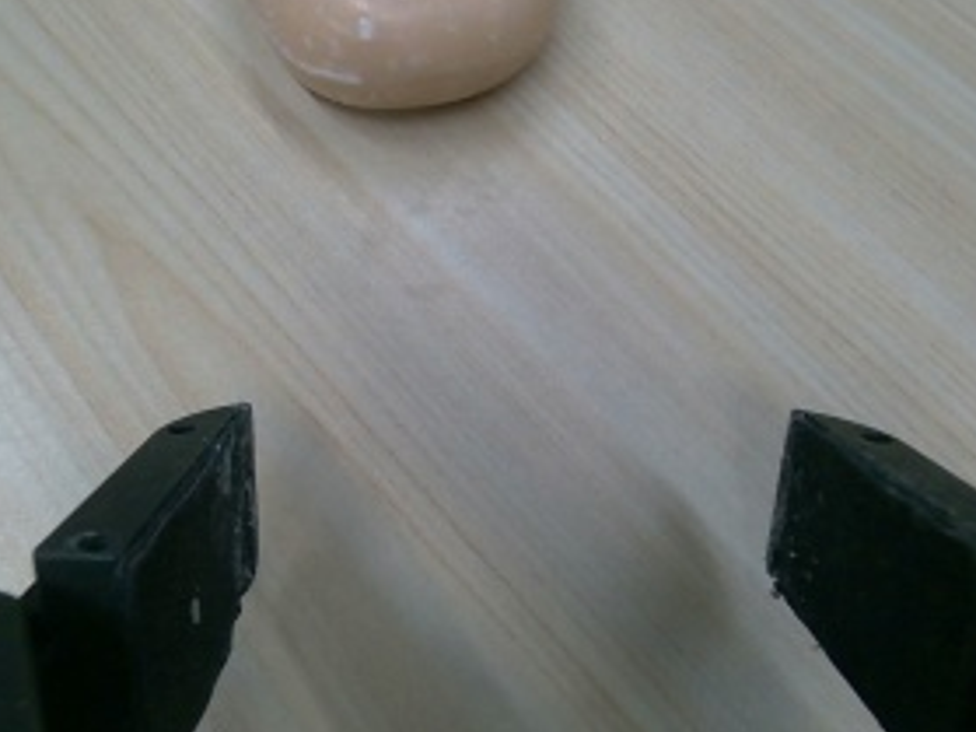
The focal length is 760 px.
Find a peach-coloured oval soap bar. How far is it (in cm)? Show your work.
Pixel: (393, 40)
Edges: (274, 42), (543, 42)
Span in pixels = 543 - 274 = 269 px
Real span ≈ 4.7 cm
Distance = focal length × real span / span in pixels = 760 × 4.7 / 269 = 13.3 cm
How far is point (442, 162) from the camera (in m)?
0.134
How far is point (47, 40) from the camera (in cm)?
13.9
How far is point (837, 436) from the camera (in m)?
0.084
